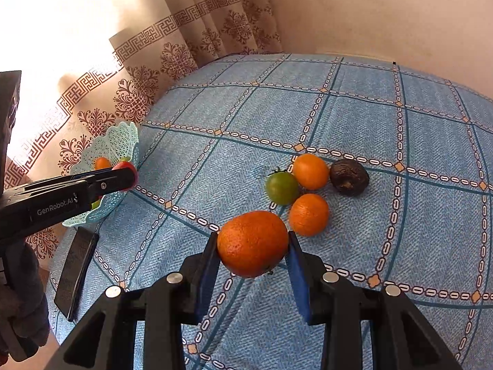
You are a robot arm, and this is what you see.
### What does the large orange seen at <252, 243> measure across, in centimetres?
3.6

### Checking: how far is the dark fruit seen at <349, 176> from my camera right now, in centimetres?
18.5

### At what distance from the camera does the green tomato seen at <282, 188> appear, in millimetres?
203

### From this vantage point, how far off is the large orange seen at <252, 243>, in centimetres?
9.5

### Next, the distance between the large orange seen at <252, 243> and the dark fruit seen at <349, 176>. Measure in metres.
0.132

